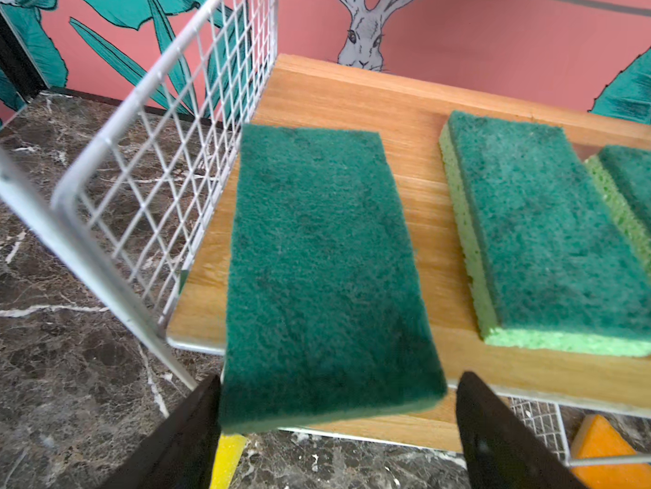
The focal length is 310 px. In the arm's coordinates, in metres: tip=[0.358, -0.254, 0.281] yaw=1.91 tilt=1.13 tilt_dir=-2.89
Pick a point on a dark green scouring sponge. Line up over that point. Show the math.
Dark green scouring sponge: at (332, 349)
Going straight down, the gripper lands at: (334, 392)
Error right in the image ≈ -0.002 m
Error up in the image ≈ 0.010 m
Image right, in the arm's axes = (cos(yaw), sin(yaw)) = (cos(1.91), sin(1.91)) = (-0.333, 0.943)
Image up, in the arm's axes = (-sin(yaw), cos(yaw)) = (-0.943, -0.333)
Move = error right · image right + error up · image up = -0.002 · (-0.333, 0.943) + 0.010 · (-0.943, -0.333) = (-0.009, -0.005) m
Target = tip + move = (0.358, -0.254) + (-0.009, -0.005) = (0.349, -0.259) m
Distance to move = √((-0.009)² + (-0.005)²) = 0.010 m
Lined up before moving (within 0.02 m)? 0.010 < 0.02, so yes
